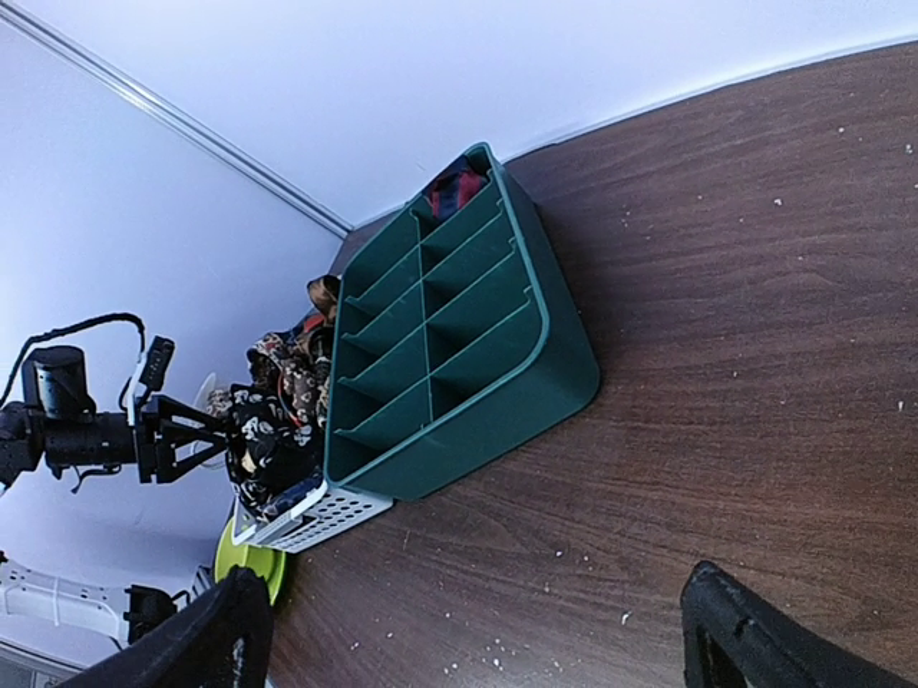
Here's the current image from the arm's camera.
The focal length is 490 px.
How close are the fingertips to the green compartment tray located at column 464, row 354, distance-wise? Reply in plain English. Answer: Measured from the fingertips, the green compartment tray is 27.2 centimeters away.
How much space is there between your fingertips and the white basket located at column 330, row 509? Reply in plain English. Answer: The gap from the gripper tips to the white basket is around 37.4 centimeters.
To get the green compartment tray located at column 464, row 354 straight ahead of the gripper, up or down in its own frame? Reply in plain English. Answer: To aim directly at the green compartment tray located at column 464, row 354, the end effector must shift, in its own frame, down.
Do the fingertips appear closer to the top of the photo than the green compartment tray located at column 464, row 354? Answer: No.
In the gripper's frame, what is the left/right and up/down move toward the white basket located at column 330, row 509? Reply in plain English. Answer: In the gripper frame, pointing the fingers straight at the white basket located at column 330, row 509 calls for a shift of 13.0 centimeters to the left and 22.9 centimeters down.
